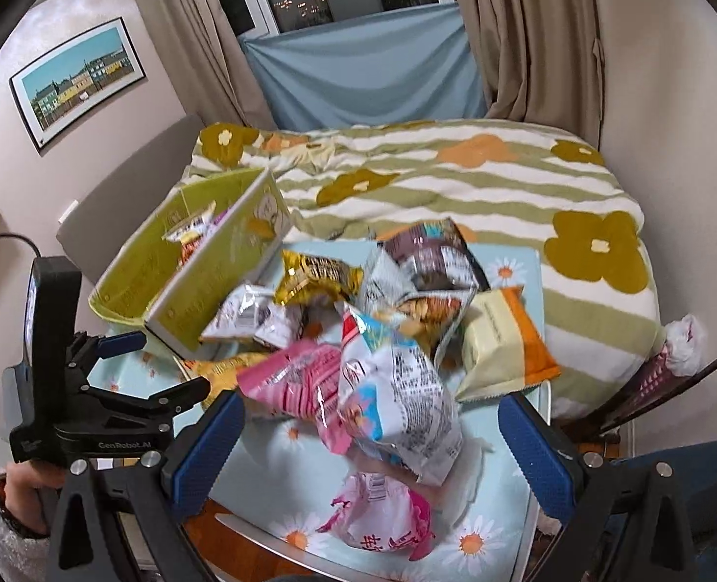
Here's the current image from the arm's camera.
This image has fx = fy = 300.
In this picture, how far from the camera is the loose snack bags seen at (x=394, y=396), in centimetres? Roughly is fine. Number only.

16

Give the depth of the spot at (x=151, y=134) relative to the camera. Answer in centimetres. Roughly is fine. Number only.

122

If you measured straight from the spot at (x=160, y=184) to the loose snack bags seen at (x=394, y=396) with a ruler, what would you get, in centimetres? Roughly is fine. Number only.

164

